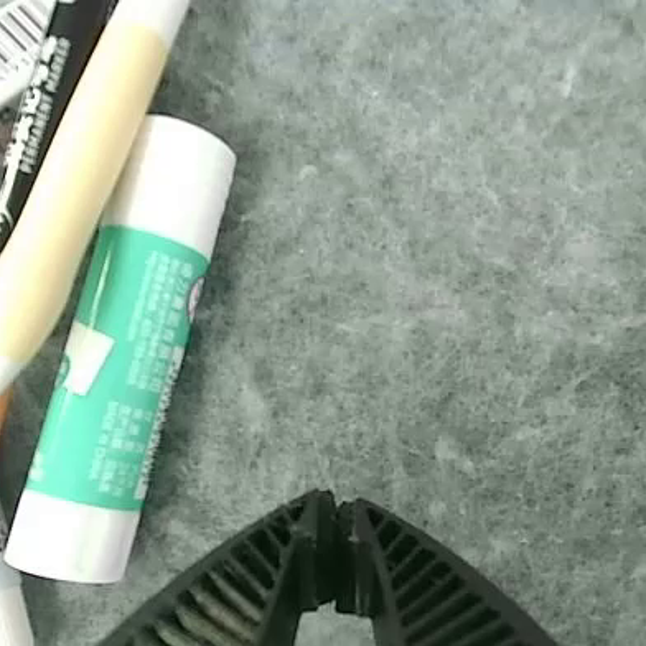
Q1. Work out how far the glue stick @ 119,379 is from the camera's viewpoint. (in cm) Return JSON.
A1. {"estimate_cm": 12.6}

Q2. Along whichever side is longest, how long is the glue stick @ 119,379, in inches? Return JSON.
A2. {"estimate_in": 3.2}

